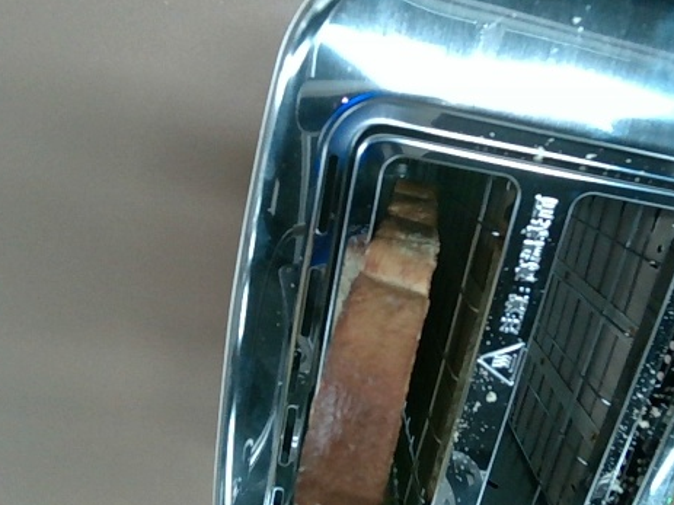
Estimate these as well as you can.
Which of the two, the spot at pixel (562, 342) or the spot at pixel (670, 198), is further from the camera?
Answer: spot at pixel (562, 342)
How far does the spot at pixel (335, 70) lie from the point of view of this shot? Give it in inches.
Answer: 5.3
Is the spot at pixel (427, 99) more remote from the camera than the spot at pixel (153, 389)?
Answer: no
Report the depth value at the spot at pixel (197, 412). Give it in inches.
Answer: 14.6
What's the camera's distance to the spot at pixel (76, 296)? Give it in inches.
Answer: 13.6
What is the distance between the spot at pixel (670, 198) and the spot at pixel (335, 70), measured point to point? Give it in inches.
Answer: 3.7
